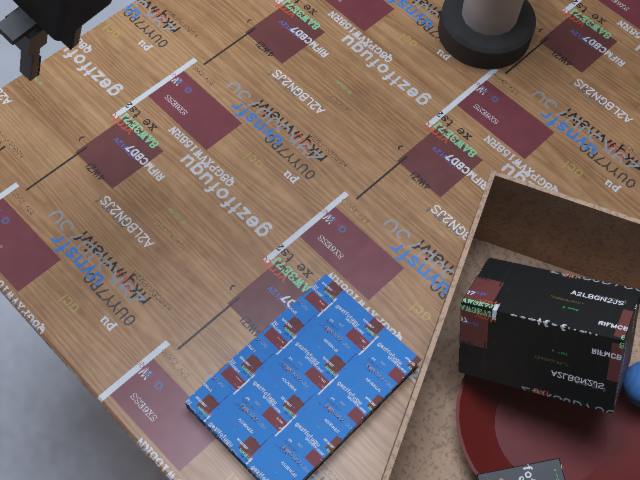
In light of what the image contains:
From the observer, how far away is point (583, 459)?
2.635ft

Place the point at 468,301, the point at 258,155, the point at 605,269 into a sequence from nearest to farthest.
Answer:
1. the point at 468,301
2. the point at 605,269
3. the point at 258,155

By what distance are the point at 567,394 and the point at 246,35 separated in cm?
54.2

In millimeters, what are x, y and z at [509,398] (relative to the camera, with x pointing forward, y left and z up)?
(828, -175, -146)

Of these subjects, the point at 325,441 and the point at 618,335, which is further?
the point at 325,441

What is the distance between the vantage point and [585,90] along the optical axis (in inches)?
39.68

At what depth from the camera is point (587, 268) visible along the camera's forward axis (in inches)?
34.66

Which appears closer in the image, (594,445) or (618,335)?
(618,335)

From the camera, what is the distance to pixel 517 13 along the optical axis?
0.98 meters

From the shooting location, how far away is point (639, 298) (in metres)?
0.75

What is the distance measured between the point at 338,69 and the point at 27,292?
413 millimetres

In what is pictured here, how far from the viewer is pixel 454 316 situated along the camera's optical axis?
2.851 feet

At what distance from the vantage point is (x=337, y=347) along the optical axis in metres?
0.83

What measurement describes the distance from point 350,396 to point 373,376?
29mm

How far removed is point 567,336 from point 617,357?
4.1 centimetres

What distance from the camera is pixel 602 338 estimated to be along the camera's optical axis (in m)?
0.71

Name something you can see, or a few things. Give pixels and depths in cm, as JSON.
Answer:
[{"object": "book", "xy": [303, 384], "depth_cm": 81.4}]

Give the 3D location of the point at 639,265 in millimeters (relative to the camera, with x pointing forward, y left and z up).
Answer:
(843, -300, -24)
